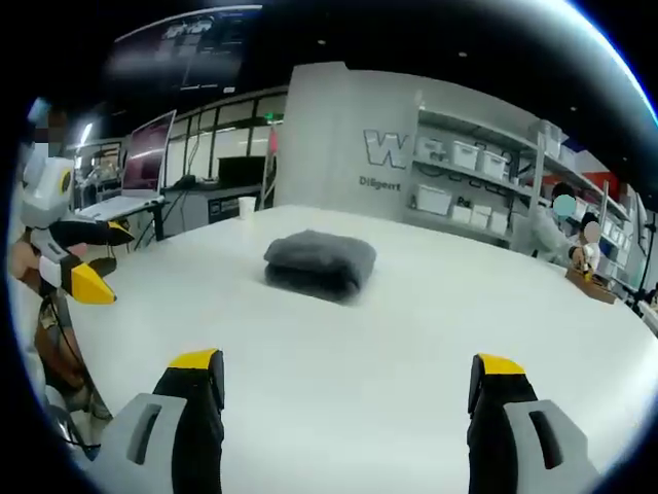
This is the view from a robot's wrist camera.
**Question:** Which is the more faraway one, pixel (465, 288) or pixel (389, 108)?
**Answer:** pixel (389, 108)

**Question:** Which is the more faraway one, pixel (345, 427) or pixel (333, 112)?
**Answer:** pixel (333, 112)

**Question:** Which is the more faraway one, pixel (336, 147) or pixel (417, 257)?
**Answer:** pixel (336, 147)

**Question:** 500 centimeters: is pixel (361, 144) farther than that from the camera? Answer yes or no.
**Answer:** no

